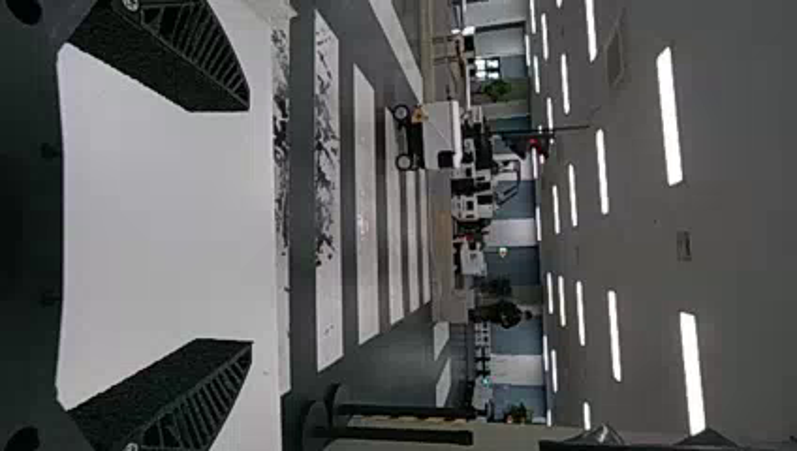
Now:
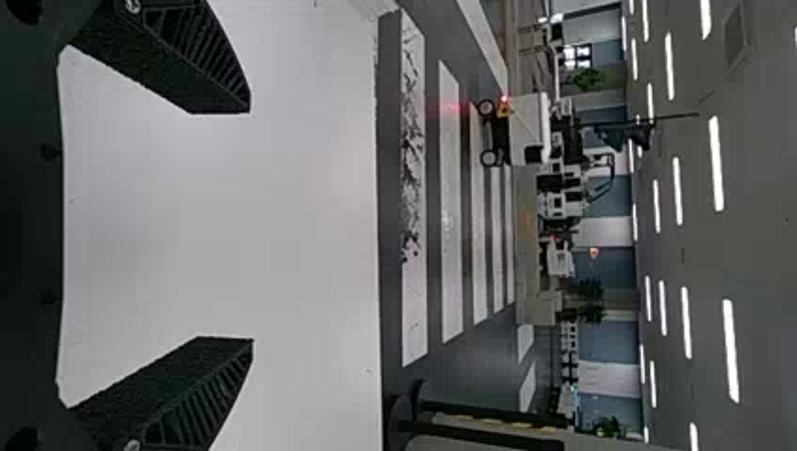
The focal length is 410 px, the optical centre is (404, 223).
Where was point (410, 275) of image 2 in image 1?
[324, 278]
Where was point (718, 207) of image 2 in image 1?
[605, 211]
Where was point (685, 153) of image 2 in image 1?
[577, 161]
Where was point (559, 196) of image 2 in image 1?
[471, 199]
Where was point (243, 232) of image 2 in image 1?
[118, 237]
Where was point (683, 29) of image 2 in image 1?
[575, 51]
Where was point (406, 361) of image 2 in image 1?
[322, 366]
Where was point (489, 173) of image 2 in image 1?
[404, 177]
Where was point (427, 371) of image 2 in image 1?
[343, 374]
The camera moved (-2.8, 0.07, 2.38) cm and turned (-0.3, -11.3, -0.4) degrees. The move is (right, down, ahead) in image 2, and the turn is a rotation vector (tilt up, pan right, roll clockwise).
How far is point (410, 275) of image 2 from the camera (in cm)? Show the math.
Same point in image 1: (324, 278)
Lens distortion: small
Without the rotation = (324, 278) rotated by (0.3, 11.3, 0.4) degrees = (406, 275)
Parallax in x = 406 − 410 = -4 px, too small to triangulate
Estimated depth ≈ 259.3 cm
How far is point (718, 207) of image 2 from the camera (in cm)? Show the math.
Same point in image 1: (605, 211)
Lens distortion: small
Without the rotation = (605, 211) rotated by (0.3, 11.3, 0.4) degrees = (718, 209)
Parallax in y = 209 − 207 = 2 px, too small to triangulate
Estimated depth ≈ 524.6 cm
